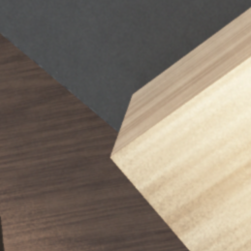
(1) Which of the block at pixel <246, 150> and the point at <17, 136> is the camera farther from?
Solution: That would be the point at <17, 136>.
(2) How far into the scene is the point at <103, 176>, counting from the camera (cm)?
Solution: Roughly 30.8 centimetres from the viewpoint.
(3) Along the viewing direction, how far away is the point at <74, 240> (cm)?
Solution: That's 32.1 centimetres.
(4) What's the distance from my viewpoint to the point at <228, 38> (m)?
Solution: It's 0.197 metres away.
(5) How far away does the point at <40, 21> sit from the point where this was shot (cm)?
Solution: About 21.9 centimetres from the camera.
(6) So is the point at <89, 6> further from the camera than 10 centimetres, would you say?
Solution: yes
